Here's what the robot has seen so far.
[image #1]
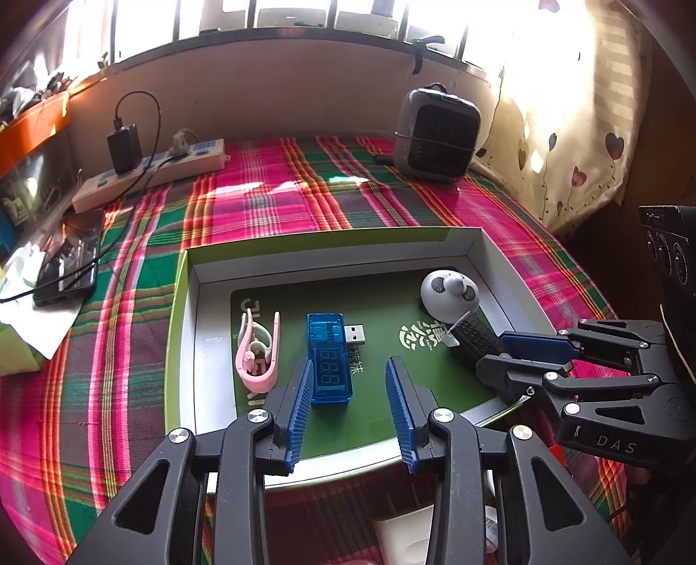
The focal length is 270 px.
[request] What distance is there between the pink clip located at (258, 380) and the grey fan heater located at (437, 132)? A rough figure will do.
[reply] 35 cm
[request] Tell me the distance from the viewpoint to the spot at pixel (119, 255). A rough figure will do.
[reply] 19 cm
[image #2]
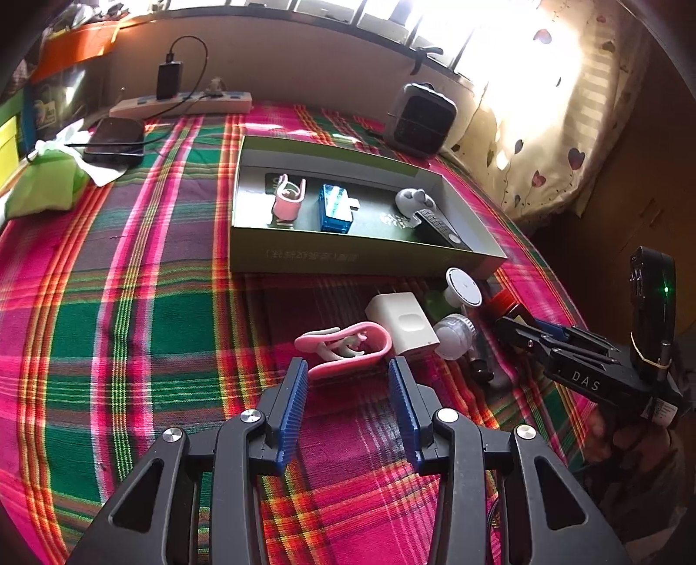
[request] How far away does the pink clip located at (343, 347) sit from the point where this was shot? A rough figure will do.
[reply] 14 cm
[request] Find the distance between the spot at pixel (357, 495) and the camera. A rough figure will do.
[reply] 10 cm
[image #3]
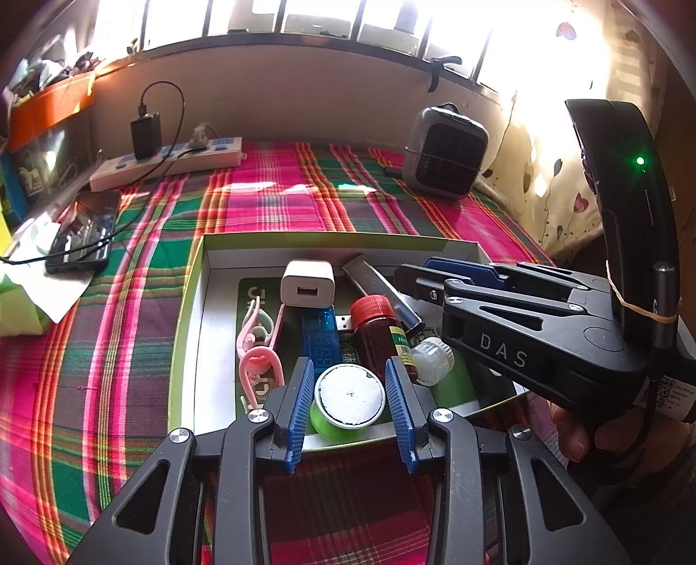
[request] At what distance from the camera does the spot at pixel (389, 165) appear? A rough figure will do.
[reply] 43 cm
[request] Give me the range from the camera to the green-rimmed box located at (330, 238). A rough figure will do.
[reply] 20 cm
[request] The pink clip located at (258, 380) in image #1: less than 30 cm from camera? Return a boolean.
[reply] True
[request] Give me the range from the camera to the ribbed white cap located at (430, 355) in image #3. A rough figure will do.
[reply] 15 cm
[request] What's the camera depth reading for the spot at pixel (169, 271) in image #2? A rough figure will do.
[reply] 14 cm
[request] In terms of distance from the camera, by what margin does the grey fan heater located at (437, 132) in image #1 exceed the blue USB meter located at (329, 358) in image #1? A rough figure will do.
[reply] 15 cm
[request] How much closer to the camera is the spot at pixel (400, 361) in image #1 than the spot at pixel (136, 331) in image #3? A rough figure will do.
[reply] 3 cm
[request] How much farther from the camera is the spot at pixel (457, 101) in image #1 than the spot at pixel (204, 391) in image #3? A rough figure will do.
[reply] 13 cm
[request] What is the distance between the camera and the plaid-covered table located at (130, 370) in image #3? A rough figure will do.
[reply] 13 cm
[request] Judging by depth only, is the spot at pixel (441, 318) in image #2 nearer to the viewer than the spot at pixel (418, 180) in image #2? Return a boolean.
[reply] True
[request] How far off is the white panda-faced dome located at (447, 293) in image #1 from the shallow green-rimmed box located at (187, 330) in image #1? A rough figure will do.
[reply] 17 cm
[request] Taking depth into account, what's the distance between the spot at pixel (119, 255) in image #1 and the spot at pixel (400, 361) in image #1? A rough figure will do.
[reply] 27 cm
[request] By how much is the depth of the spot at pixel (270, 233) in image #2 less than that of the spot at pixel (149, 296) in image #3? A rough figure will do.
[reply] 3 cm
